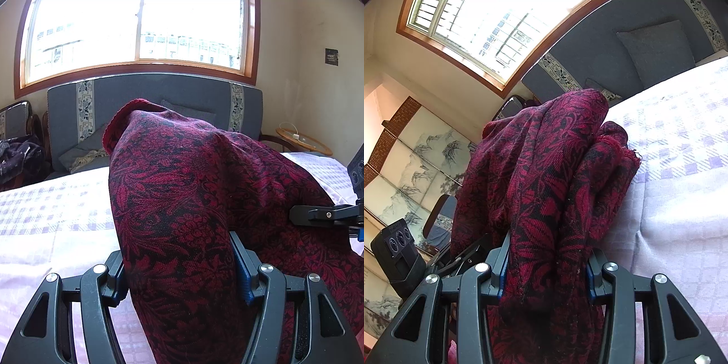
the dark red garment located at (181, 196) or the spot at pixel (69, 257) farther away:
spot at pixel (69, 257)
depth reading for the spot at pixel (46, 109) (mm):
850
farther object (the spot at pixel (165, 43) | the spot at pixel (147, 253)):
spot at pixel (165, 43)
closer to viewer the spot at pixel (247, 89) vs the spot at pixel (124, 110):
spot at pixel (124, 110)
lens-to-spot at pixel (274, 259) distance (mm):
136
